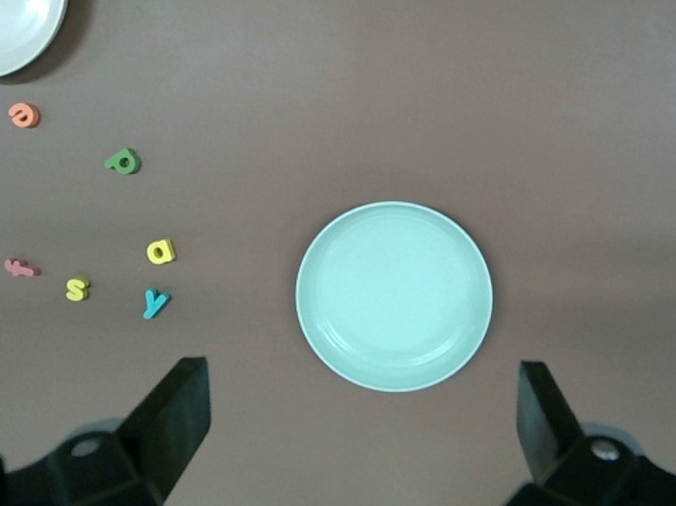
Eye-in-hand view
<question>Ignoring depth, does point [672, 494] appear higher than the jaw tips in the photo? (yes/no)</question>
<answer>no</answer>
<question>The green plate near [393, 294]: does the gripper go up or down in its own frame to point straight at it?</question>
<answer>down</answer>
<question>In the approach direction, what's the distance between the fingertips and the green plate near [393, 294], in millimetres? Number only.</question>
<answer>377</answer>
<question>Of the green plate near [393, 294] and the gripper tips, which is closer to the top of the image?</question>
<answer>the green plate near [393, 294]</answer>
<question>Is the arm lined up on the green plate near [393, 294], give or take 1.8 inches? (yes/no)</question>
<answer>no</answer>
